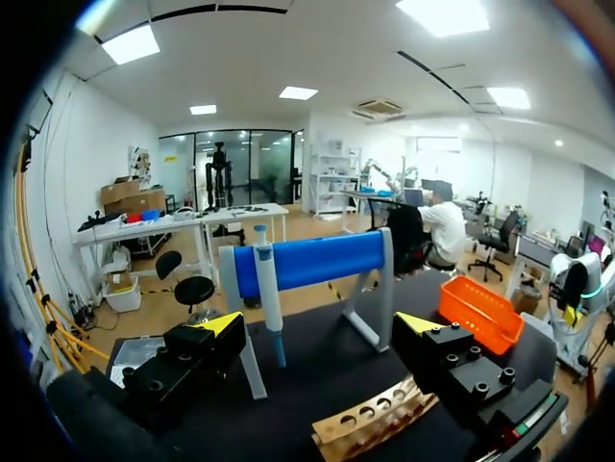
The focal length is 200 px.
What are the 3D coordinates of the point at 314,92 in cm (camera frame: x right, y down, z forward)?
(-5.4, -268.9, 299.5)

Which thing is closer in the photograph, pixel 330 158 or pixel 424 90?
pixel 424 90

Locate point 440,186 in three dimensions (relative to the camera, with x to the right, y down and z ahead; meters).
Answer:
(1.250, -0.559, 1.756)

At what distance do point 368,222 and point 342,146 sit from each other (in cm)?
199.0

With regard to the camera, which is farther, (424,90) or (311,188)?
(311,188)

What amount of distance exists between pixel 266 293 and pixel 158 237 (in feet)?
11.126

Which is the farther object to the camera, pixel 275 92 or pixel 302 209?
pixel 302 209

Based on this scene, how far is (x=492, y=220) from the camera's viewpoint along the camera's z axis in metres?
2.982

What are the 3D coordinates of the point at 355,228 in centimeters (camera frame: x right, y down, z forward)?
(73.0, -24.6, 394.6)

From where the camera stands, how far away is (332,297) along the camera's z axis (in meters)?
1.881

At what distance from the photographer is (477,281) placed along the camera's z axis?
2.035 m

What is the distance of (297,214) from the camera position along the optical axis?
192.57 inches

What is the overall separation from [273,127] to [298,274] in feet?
19.399

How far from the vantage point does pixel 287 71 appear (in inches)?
85.18

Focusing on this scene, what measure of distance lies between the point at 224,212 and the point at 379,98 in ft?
11.026

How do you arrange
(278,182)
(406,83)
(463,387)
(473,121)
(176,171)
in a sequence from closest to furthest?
1. (463,387)
2. (406,83)
3. (473,121)
4. (176,171)
5. (278,182)

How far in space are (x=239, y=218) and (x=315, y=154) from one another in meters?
3.480

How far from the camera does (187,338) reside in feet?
0.215

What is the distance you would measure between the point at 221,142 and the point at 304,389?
323.3 centimetres

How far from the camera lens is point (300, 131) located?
16.369 feet

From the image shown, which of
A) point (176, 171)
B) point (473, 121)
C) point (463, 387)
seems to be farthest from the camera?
point (176, 171)

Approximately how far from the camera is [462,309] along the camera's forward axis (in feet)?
1.419

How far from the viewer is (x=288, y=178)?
232.33 inches
